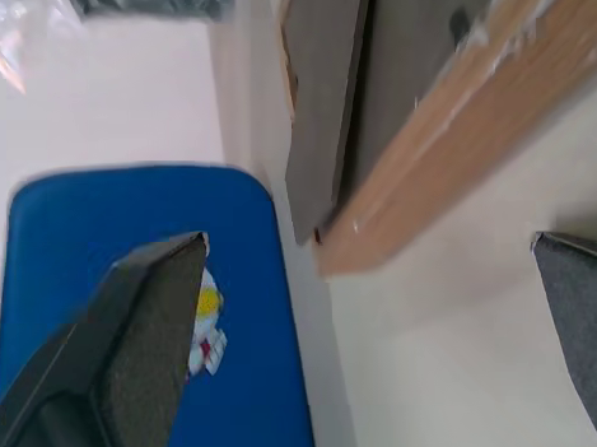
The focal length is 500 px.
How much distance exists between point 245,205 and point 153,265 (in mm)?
298

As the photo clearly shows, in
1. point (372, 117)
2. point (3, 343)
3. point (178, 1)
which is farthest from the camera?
point (178, 1)

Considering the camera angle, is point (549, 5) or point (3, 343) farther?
point (3, 343)

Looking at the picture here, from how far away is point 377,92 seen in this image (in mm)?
126

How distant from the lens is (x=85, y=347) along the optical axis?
0.064 m

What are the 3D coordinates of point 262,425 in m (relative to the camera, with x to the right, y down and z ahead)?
(-0.021, 0.122, 0.303)

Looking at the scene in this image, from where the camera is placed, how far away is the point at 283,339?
333 millimetres

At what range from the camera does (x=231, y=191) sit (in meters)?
0.378

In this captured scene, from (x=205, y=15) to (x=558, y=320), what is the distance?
0.496 metres

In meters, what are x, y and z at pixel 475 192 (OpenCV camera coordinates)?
(0.043, -0.007, 0.119)

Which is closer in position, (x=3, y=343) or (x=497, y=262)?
(x=497, y=262)

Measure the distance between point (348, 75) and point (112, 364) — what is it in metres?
0.102

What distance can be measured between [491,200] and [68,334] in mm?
89

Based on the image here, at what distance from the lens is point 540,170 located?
0.312ft

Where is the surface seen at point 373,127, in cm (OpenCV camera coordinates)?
(1.9, -2.4, 12.7)

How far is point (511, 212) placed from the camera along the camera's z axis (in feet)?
0.344

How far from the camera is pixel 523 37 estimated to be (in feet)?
0.231

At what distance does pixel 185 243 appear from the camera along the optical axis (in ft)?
0.300

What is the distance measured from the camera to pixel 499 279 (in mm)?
109

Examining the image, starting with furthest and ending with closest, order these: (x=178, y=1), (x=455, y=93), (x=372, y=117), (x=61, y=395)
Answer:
(x=178, y=1)
(x=372, y=117)
(x=455, y=93)
(x=61, y=395)

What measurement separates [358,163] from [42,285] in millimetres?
263
